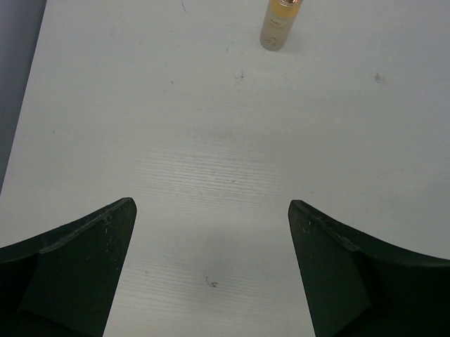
how far in front of the tool tip is the small amber bottle, along the approach
Measure in mm.
255 millimeters
In this picture, the small amber bottle is left of the gripper or right?
Right
